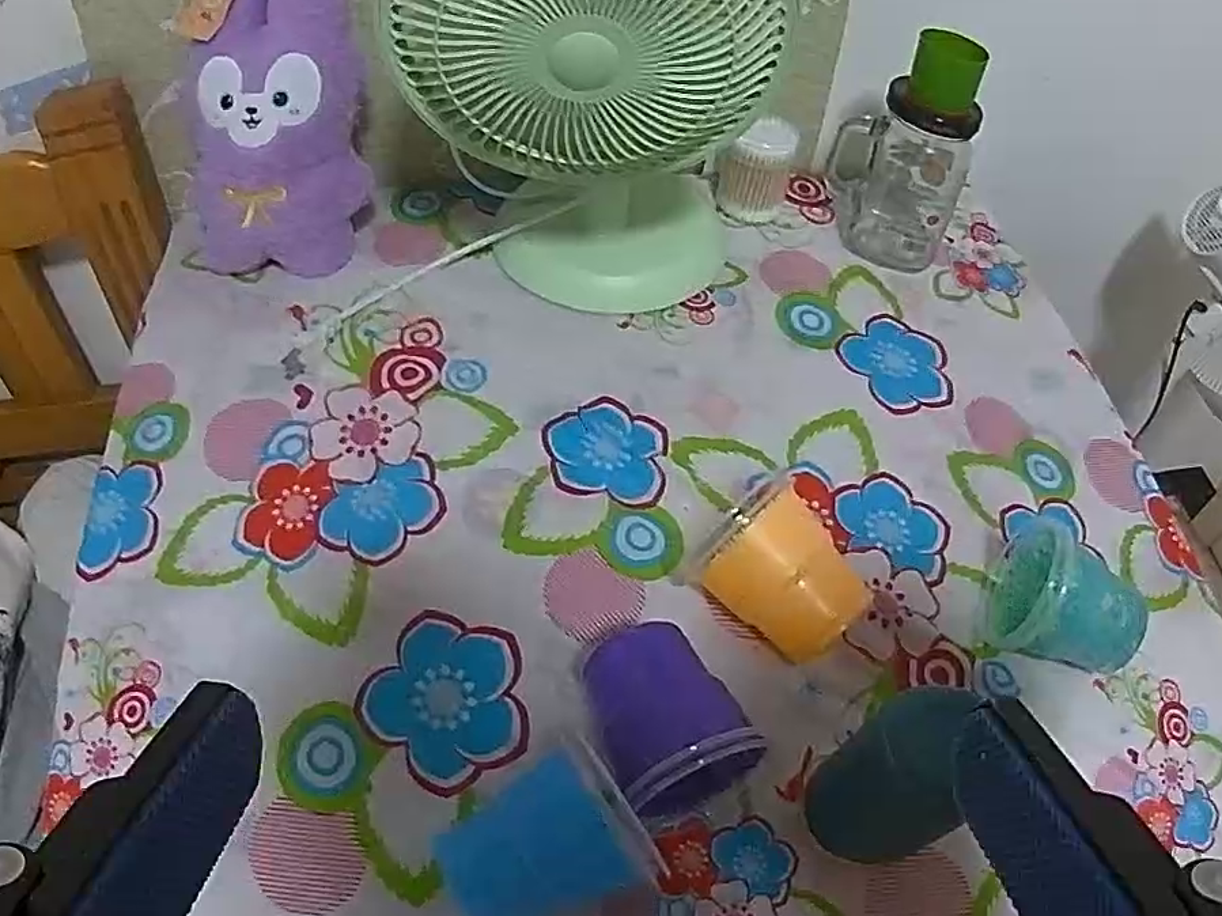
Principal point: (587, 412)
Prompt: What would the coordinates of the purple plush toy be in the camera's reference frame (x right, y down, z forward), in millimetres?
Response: [-215, -246, 491]

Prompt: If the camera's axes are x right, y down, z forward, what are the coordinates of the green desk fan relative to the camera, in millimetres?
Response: [-5, -211, 353]

